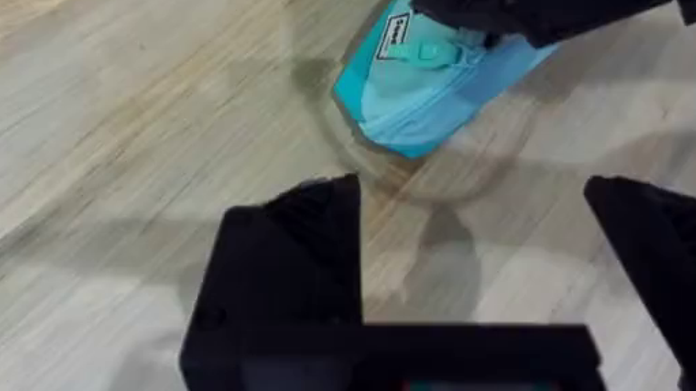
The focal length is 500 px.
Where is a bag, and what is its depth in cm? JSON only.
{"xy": [421, 93], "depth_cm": 27.5}
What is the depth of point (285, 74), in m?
0.330
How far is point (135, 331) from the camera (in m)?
0.272
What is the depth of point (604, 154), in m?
0.393
